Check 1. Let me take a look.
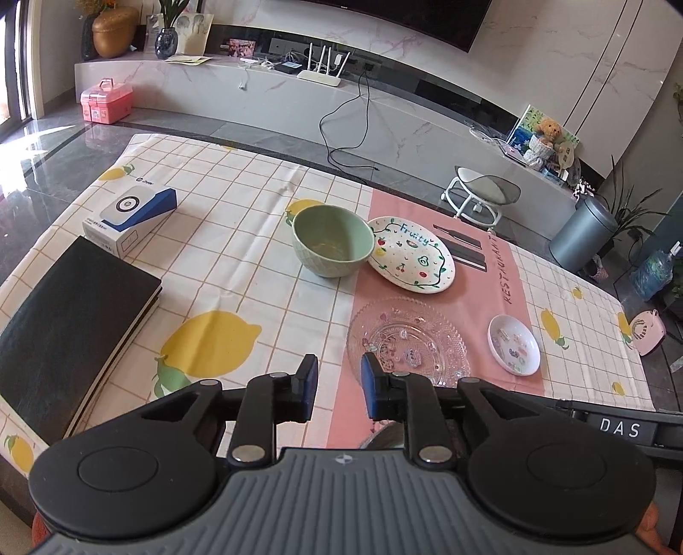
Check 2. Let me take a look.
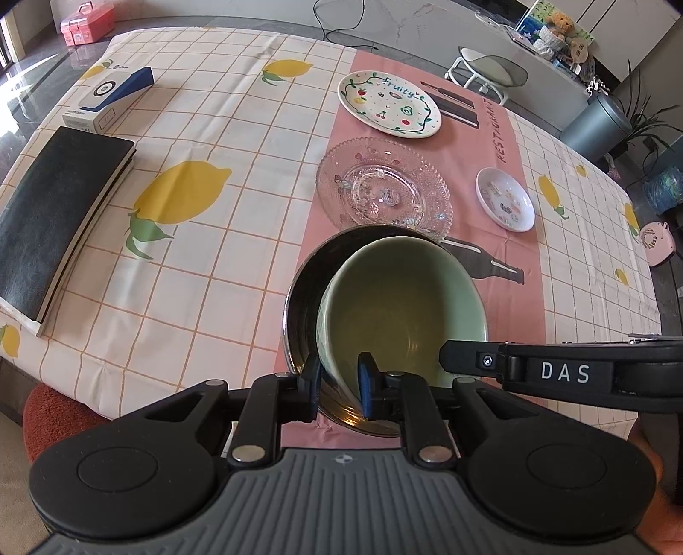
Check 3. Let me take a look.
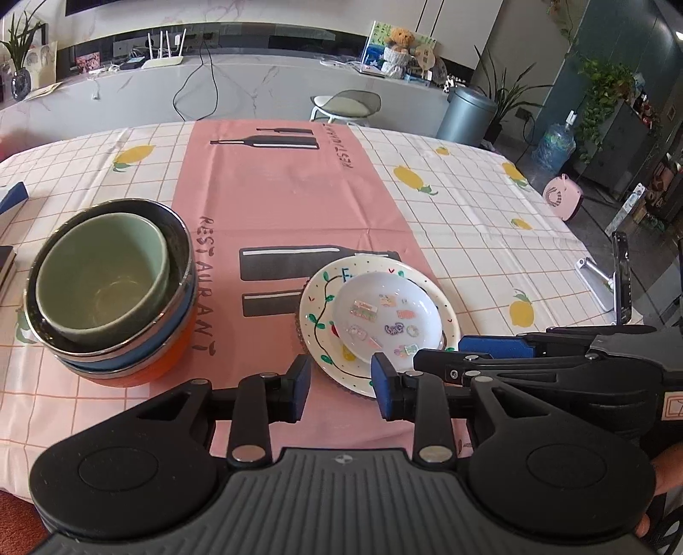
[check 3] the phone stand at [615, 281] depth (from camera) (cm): 36.4
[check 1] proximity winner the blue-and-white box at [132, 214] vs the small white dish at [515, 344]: blue-and-white box
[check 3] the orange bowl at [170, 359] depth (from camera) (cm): 17.4
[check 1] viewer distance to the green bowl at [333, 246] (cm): 39.4
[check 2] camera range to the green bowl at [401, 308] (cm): 17.6
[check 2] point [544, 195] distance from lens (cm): 39.5
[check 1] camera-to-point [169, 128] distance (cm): 123.1
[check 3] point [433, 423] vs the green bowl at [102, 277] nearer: point [433, 423]
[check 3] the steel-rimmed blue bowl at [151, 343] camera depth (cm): 14.7
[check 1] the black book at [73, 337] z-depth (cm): 20.9
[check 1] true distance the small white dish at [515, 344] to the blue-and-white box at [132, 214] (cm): 51.6
